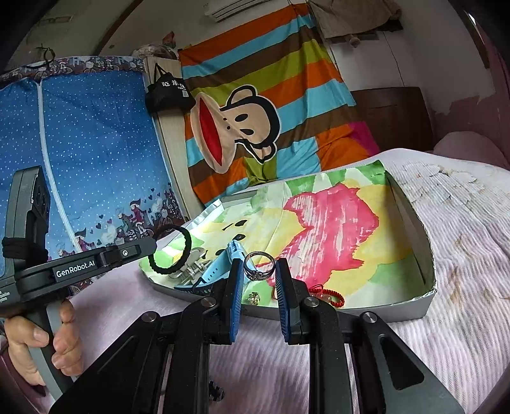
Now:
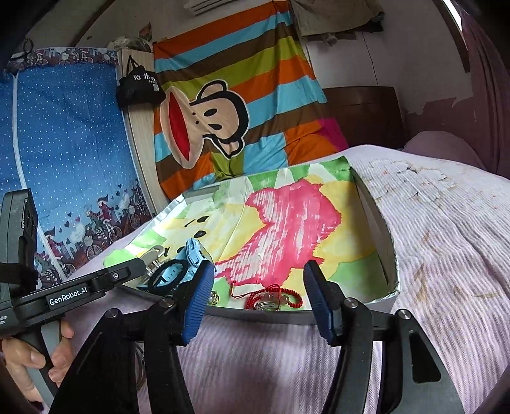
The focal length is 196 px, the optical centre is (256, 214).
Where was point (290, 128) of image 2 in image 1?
[321, 132]
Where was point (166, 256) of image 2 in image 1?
[204, 258]
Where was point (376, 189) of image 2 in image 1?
[411, 193]
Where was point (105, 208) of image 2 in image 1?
[138, 211]
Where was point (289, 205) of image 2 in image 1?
[327, 209]
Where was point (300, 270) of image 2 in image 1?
[340, 272]
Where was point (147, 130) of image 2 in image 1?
[178, 135]
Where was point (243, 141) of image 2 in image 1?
[275, 146]
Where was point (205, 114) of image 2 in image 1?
[236, 119]
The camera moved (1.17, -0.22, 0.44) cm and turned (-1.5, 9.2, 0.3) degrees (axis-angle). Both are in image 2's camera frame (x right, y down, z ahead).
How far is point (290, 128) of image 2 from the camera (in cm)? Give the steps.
Same point in image 1: (321, 132)
Lens distortion: too large to triangulate
Depth by eye ~ 116.2 cm
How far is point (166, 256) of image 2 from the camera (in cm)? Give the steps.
Same point in image 1: (204, 258)
Lens distortion: too large to triangulate
Depth by eye ~ 26.5 cm
